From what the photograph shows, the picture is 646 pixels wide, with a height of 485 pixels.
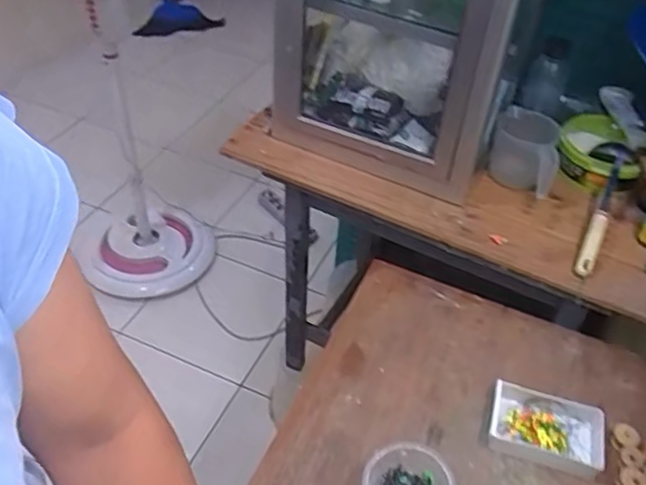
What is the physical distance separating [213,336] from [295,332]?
49.8cm

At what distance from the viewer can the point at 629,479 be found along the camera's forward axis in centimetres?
71.6

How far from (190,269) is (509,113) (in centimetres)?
119.8

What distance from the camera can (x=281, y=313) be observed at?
178.0cm

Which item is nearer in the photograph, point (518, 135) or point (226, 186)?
point (518, 135)

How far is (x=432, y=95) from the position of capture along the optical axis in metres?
0.983

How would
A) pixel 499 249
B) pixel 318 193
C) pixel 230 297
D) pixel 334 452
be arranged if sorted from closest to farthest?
pixel 334 452
pixel 499 249
pixel 318 193
pixel 230 297

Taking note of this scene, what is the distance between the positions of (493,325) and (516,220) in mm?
176

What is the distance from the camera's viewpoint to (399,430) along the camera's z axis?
30.27 inches

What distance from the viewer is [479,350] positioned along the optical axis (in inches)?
33.48

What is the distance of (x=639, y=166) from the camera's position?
37.32 inches

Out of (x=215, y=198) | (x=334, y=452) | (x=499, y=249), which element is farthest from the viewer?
(x=215, y=198)

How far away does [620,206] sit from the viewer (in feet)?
3.355

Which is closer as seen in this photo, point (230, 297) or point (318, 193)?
point (318, 193)

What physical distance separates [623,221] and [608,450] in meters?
0.381

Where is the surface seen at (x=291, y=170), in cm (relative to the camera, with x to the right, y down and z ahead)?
(-5.2, -12.0, 100.6)

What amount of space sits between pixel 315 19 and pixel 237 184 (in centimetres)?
119.5

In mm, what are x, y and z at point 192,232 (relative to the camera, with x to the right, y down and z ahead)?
(-415, -31, 1945)

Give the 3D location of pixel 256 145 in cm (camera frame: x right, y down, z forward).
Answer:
(-11.6, -16.8, 105.7)

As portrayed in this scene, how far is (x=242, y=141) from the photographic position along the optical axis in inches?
42.22

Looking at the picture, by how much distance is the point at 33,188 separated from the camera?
0.304 metres

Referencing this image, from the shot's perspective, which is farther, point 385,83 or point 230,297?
point 230,297

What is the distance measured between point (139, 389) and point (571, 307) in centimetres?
72.1
